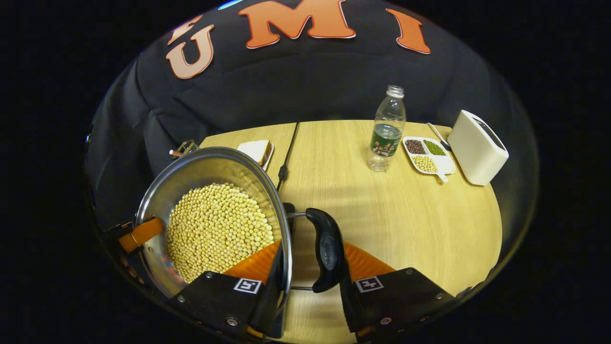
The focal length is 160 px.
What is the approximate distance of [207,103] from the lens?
43.1 cm

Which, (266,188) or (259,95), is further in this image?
(259,95)

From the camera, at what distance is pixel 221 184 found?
21.7 centimetres

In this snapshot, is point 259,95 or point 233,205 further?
point 259,95

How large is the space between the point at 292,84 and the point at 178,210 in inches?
17.59

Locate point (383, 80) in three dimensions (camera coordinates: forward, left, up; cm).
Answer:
(30.1, -21.0, 29.8)

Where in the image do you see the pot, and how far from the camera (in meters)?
(200, 167), 0.196 meters

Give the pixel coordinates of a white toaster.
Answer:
(477,148)

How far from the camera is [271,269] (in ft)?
0.29

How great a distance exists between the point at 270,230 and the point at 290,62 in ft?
1.45

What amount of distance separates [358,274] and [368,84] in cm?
46.0

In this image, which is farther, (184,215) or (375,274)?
(184,215)

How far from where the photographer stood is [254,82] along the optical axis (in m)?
0.36

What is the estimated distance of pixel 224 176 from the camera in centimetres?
20.6

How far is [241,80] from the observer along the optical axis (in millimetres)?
353

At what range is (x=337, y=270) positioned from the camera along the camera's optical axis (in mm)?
96

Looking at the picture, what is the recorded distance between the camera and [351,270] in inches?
3.32

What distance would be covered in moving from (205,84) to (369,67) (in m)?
0.53

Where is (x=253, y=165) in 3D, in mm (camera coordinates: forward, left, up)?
(151, 55, 13)

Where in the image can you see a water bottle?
[386, 129]
